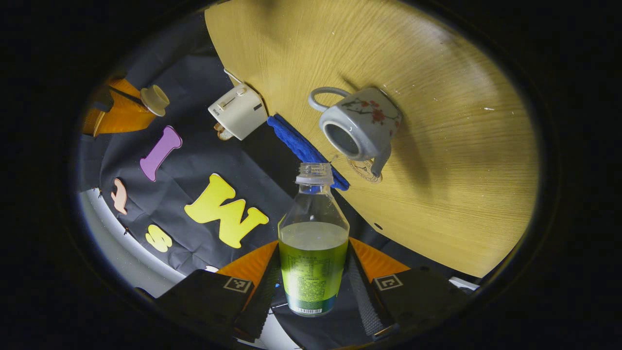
Answer this for the image: point [286, 76] closer to the camera than point [194, 94]? Return a boolean.
True
Order point [230, 247] and point [330, 69] by distance to the camera: which is closest?
point [330, 69]
depth of point [248, 80]
Use centimetres.
32.6
Has point [295, 169] got more than 30 cm of space between it and the camera? Return a boolean.
True
Distance of point [289, 246] from the lens, in centimetres?
10.0
